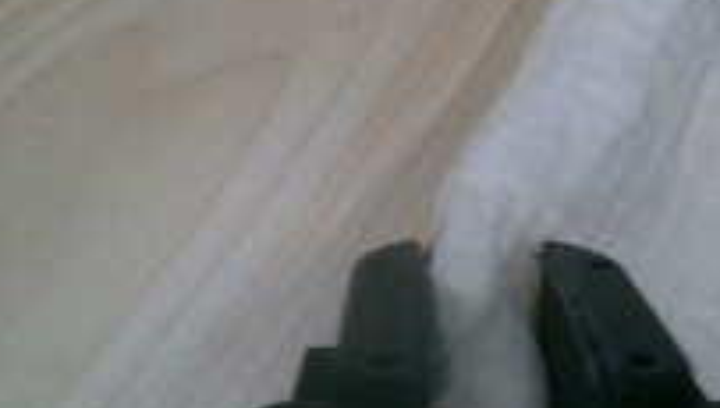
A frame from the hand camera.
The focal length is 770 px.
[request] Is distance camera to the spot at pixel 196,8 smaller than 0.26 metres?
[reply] Yes.
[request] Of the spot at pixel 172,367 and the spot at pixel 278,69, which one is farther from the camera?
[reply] The spot at pixel 278,69.
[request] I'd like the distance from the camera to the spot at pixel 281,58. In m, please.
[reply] Around 0.134 metres.
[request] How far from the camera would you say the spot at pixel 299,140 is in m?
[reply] Around 0.127 metres.
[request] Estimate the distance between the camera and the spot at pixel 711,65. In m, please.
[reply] Around 0.133 metres.
